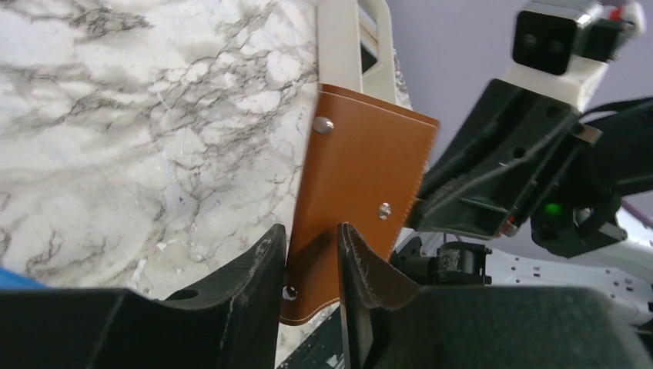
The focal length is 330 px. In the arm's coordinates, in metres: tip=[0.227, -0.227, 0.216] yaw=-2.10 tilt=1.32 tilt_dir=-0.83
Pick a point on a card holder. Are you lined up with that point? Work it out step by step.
Card holder: pixel (373, 137)
Where the gripper would land if it went straight down: (313, 230)
Offset right in the image: about 0.005 m
Offset up in the image: about 0.038 m
Image right, in the arm's axes = (cos(yaw), sin(yaw)) = (cos(-2.10), sin(-2.10)) = (-0.505, -0.863)
Image up, in the arm's axes = (-sin(yaw), cos(yaw)) = (0.863, -0.505)
Move = offset right * image right + offset up * image up = 0.005 * (-0.505, -0.863) + 0.038 * (0.863, -0.505) = (0.030, -0.024) m
Target = tip + move = (0.227, -0.227) + (0.030, -0.024) = (0.257, -0.251) m
Distance to move = sqrt(0.030^2 + (-0.024)^2) = 0.038 m
Lined up (within 0.02 m)? 0.038 >= 0.02, so no
